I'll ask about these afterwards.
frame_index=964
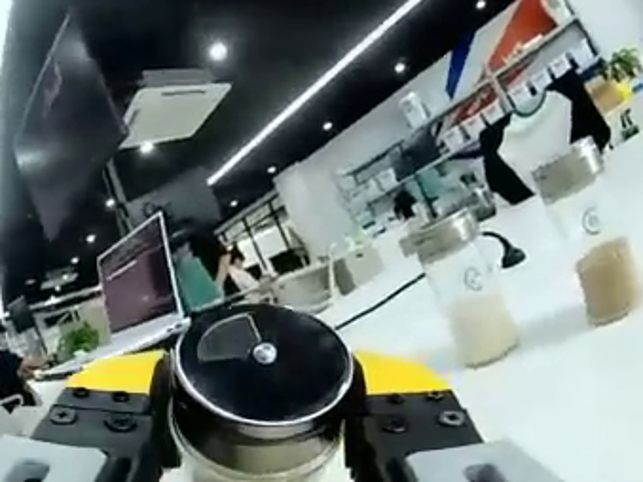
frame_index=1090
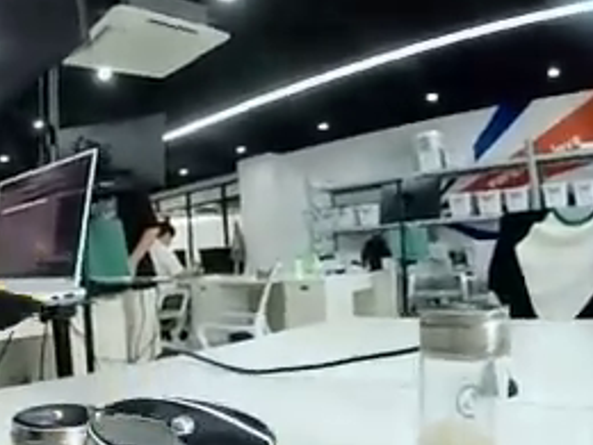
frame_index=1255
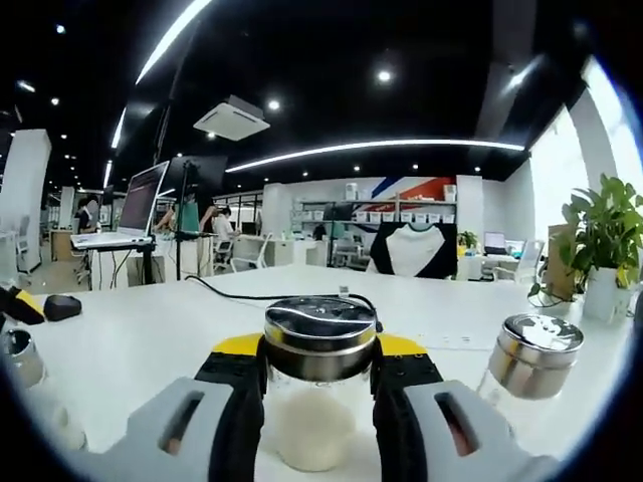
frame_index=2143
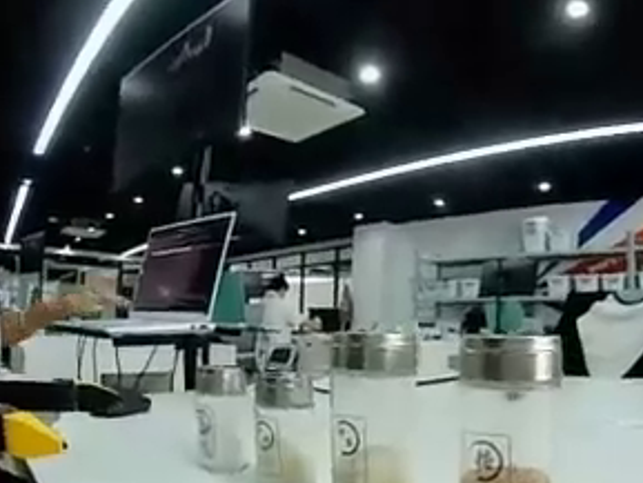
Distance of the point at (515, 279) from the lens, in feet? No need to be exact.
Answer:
Depth: 12 feet.
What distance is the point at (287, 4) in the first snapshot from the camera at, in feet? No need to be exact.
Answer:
10 feet from the camera.
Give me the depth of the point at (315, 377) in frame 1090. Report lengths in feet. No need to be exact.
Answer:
About 2 feet.
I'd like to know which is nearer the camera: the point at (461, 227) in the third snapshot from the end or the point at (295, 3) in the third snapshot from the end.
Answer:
That would be the point at (295, 3) in the third snapshot from the end.
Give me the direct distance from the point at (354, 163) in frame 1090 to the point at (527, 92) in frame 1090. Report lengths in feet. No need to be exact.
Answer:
That's roughly 8 feet.
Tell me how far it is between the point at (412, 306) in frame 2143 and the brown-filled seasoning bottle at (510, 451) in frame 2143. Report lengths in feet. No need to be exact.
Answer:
Close to 19 feet.
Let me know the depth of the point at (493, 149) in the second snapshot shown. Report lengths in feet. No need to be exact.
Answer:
Approximately 17 feet.
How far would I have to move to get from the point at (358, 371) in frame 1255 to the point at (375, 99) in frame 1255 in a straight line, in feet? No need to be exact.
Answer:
roughly 11 feet
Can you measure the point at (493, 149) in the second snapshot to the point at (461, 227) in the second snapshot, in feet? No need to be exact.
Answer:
About 3 feet.
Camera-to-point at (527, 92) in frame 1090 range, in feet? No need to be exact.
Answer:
It's roughly 16 feet from the lens.
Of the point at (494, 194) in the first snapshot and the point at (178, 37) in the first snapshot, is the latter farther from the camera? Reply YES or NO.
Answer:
YES.
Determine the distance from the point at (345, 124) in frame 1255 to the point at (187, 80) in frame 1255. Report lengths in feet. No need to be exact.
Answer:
About 9 feet apart.
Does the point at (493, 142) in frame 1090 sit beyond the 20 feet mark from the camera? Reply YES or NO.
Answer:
NO.
